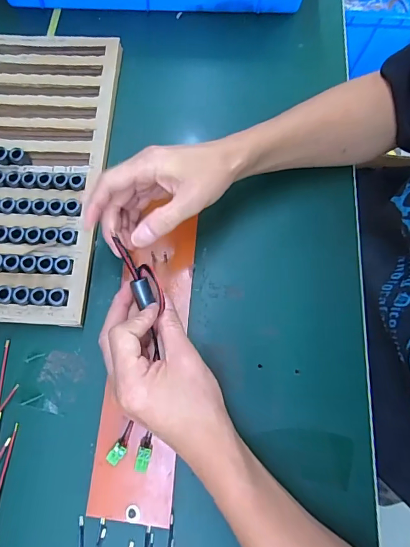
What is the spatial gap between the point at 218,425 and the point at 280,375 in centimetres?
10.5

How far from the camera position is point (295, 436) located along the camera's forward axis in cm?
38.8

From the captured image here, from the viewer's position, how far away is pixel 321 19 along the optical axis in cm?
49.9

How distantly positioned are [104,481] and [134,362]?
126mm

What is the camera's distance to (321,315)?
0.435m

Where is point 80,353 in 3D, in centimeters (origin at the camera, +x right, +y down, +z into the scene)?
(-12.5, 7.7, 39.6)

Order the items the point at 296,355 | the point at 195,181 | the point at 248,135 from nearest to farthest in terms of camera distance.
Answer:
1. the point at 195,181
2. the point at 248,135
3. the point at 296,355

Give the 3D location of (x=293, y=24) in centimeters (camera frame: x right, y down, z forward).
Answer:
(11.5, -32.7, 50.4)

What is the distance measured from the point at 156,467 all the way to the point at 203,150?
28.1cm

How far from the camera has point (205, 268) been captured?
16.79 inches

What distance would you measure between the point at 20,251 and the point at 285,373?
0.287 m

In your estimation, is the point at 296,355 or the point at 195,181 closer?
the point at 195,181

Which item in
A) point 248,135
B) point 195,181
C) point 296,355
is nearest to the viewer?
point 195,181

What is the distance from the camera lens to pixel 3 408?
37.3 cm

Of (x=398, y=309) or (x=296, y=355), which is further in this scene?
(x=296, y=355)

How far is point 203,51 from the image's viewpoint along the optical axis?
0.498m

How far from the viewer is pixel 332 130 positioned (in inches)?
15.63

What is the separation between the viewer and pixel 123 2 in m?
0.476

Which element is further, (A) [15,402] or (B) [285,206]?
(B) [285,206]

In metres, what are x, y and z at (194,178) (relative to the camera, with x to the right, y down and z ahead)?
(-0.011, -0.083, 0.339)

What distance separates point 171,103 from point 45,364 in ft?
1.297

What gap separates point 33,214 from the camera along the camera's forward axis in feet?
1.305

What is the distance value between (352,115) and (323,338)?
0.222 m
